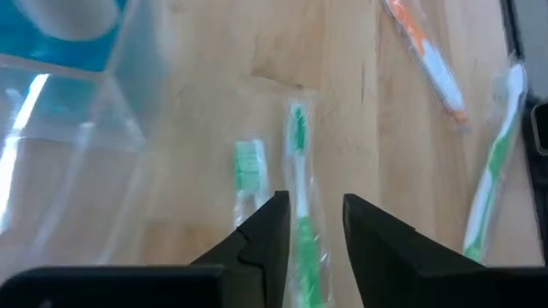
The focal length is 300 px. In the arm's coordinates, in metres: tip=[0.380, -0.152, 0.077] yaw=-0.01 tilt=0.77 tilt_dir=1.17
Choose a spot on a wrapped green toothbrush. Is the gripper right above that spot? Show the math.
Wrapped green toothbrush: at (301, 183)
Where the gripper would land: (268, 225)
Error right in the picture ~ 0.019 m
Error up in the picture ~ 0.025 m
Picture right, in the arm's axes = (cos(yaw), sin(yaw)) = (cos(-0.01), sin(-0.01)) = (1.000, -0.010)
Picture up, in the arm's axes = (-sin(yaw), cos(yaw)) = (0.010, 1.000)
Move = error right * picture right + error up * picture up = 0.019 * (1.000, -0.010) + 0.025 * (0.010, 1.000) = (0.019, 0.025) m
Target = tip + move = (0.380, -0.152) + (0.019, 0.025) = (0.399, -0.127) m
Length of the move = sqrt(0.019**2 + 0.025**2) = 0.031 m
Lined up (within 0.02 m)? 0.031 >= 0.02, so no
